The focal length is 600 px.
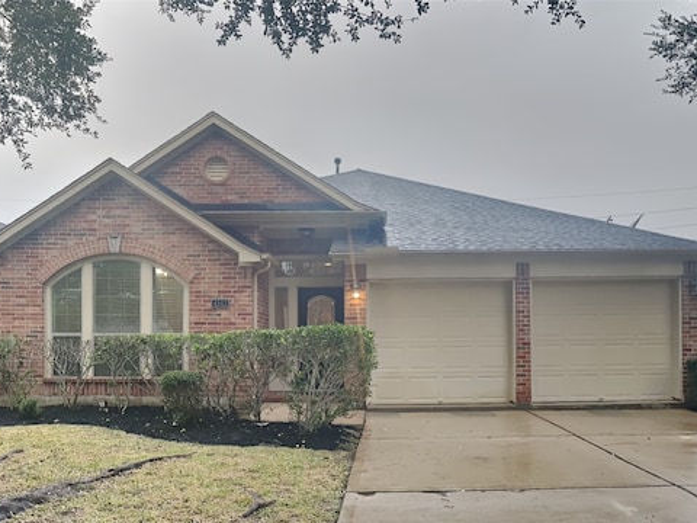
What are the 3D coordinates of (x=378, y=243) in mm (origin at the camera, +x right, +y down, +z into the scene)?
(556, -339, 11186)

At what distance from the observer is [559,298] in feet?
37.5

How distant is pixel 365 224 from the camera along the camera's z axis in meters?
12.3

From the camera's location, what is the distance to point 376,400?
11217 millimetres

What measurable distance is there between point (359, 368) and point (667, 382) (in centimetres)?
656

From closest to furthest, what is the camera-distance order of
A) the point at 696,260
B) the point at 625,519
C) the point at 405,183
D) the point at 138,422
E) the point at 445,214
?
1. the point at 625,519
2. the point at 138,422
3. the point at 696,260
4. the point at 445,214
5. the point at 405,183

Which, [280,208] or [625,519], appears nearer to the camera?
[625,519]

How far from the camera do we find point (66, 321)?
10543 mm

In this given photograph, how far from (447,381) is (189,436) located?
515 cm

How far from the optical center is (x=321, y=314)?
41.5 ft

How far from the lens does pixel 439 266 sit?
11.1 m

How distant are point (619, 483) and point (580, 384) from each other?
5957 millimetres

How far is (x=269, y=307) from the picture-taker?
40.3ft

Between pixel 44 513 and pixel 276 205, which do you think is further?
pixel 276 205

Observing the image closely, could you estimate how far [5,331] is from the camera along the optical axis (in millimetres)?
10507

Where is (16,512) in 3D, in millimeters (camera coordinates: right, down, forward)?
(-2606, 1967, 4713)

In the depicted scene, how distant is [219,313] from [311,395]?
317 centimetres

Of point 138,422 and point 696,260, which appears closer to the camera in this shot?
point 138,422

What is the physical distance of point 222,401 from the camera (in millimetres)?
8864

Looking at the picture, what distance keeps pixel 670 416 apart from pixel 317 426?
241 inches

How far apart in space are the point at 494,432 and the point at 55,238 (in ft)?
26.5

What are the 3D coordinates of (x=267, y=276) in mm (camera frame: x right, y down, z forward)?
(-1638, 310, 12184)

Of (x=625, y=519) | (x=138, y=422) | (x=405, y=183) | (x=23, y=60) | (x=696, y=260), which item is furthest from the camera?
(x=405, y=183)
